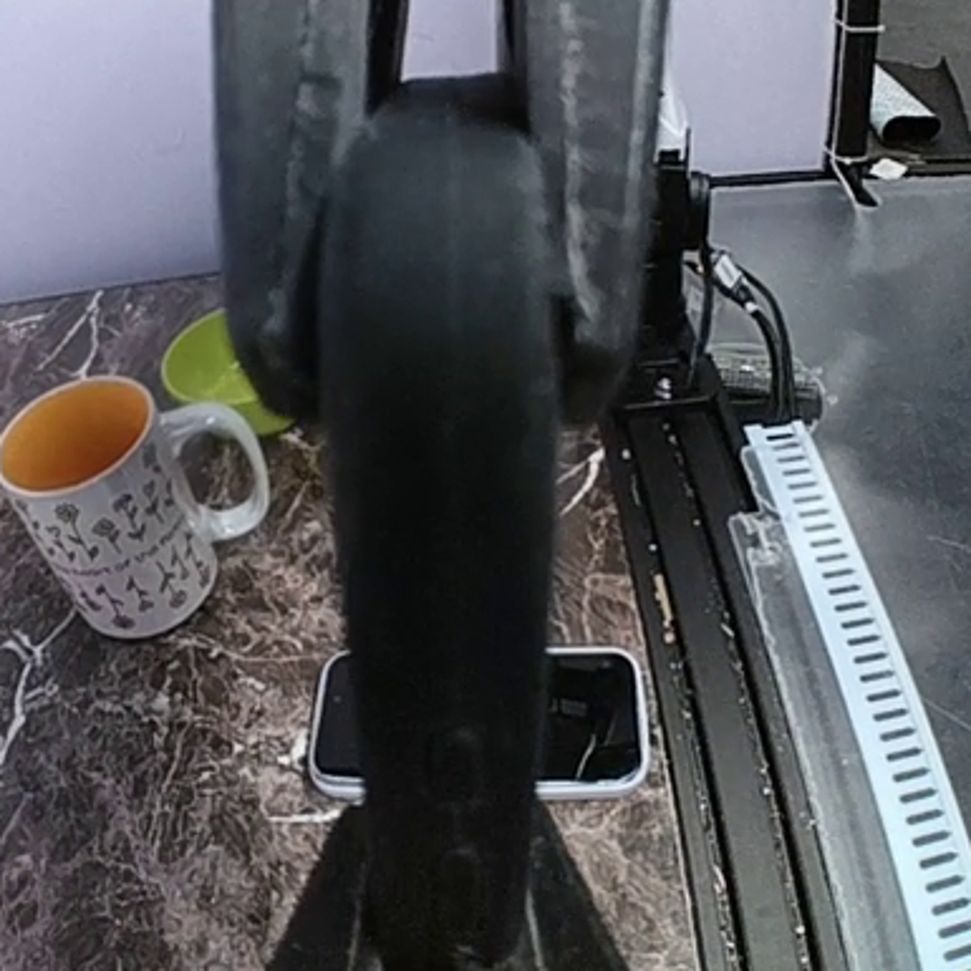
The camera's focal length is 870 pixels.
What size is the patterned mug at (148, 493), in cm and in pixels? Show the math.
Actual size: about 13.0 cm
Edges: (77, 381), (208, 588)
Size in the image = sqrt((208 - 77)^2 + (588 - 381)^2) = 245 px
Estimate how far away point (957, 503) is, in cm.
43.3
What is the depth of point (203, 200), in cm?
78.2
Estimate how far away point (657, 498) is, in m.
0.474
